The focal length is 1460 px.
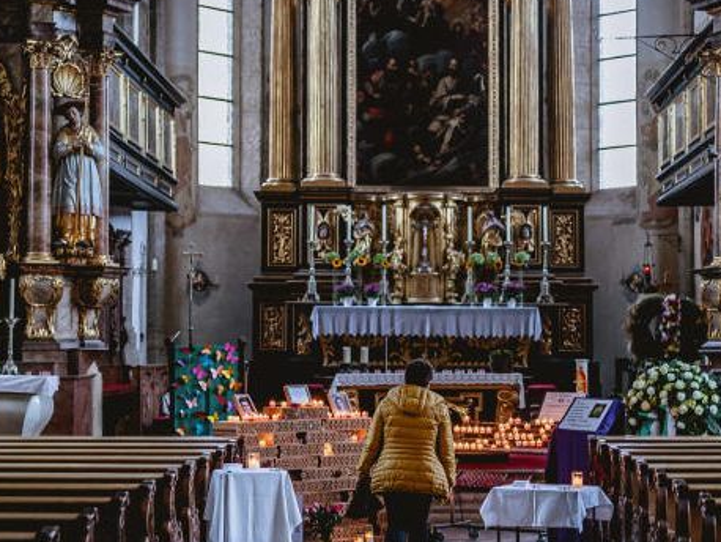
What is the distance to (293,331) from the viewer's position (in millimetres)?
24162

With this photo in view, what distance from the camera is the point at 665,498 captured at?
8430 millimetres

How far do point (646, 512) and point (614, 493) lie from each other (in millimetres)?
1496

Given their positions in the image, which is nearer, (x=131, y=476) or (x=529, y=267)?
(x=131, y=476)

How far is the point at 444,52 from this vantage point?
25.6 metres

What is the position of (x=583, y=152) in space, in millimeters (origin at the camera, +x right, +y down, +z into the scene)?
(4316, -2304, 28118)

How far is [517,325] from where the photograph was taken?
2263 centimetres

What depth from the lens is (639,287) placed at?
25.2 meters

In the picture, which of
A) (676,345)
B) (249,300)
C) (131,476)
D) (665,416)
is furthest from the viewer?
(249,300)

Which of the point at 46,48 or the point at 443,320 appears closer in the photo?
the point at 46,48

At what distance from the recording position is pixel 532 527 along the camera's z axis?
10.7 meters

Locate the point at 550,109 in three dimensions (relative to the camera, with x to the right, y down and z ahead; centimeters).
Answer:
(329, -280, 2521)

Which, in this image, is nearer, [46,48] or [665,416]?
[665,416]

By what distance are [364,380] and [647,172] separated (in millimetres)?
9022

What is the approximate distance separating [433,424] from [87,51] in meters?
10.0

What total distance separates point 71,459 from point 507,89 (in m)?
16.9

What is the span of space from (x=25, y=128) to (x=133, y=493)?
10.9 m

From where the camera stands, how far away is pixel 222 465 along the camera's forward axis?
35.7 feet

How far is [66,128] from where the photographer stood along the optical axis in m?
17.9

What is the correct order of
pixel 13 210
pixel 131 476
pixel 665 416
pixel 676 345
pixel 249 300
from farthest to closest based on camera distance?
pixel 249 300 > pixel 676 345 > pixel 13 210 > pixel 665 416 > pixel 131 476

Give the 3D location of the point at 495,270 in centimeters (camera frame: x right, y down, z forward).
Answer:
(226, -1, 2442)

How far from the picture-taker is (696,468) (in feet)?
28.6

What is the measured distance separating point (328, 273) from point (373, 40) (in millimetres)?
4283
